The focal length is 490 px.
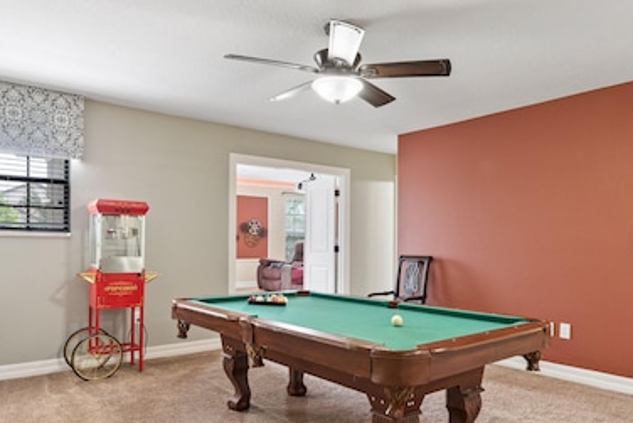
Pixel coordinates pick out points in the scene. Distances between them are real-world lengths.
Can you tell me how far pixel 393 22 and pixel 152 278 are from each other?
3.01 meters

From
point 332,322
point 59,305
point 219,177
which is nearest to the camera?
point 332,322

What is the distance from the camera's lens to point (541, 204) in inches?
171

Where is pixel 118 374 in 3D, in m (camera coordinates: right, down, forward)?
(-1.66, 1.38, 4.15)

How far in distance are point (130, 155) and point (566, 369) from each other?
4367 millimetres

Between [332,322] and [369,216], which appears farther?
[369,216]

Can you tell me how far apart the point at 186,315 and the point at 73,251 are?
1.84 m

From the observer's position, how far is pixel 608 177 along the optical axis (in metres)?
3.89

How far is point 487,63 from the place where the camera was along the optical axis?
348 centimetres

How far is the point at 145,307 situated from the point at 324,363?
10.3 feet

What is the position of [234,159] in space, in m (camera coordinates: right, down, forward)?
(-0.87, -0.55, 5.42)

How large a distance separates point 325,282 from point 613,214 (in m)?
3.68

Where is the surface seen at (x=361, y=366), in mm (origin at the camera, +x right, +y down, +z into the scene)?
(180, 618, 1910)

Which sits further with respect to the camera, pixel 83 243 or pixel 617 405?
pixel 83 243

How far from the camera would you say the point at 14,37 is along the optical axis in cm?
324

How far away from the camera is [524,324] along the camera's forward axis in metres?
2.41

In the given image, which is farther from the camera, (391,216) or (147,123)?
(391,216)

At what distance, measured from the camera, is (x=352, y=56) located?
110 inches

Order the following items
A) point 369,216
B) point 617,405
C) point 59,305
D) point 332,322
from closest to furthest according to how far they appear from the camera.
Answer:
point 332,322
point 617,405
point 59,305
point 369,216

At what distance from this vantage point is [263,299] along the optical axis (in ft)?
11.1

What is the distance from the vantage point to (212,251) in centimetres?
520

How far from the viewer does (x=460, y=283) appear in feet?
16.5

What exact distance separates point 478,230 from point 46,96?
13.4 ft
